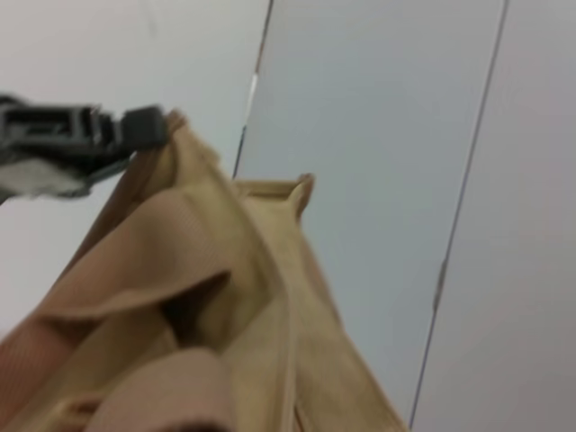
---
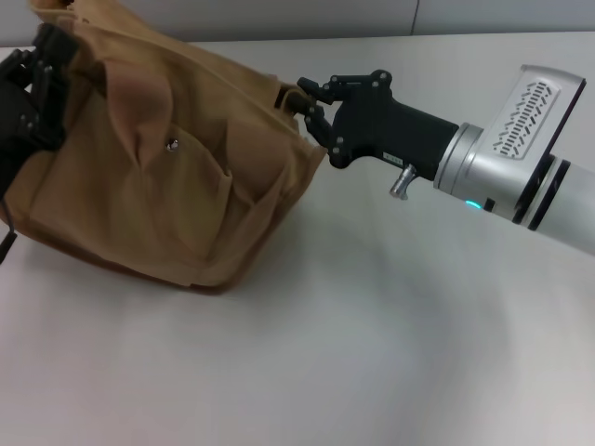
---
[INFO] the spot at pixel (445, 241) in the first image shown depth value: 21 inches.
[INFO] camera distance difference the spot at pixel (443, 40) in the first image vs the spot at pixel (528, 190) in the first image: 3 inches.
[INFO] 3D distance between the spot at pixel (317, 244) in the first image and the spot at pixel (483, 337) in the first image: 9 inches.
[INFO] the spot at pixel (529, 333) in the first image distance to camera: 19 inches.
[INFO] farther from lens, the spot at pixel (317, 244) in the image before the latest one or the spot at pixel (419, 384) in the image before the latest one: The spot at pixel (317, 244) in the image before the latest one.
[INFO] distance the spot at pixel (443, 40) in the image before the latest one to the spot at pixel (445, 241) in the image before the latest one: 8 inches.
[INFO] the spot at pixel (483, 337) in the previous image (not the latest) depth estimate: 20 inches.
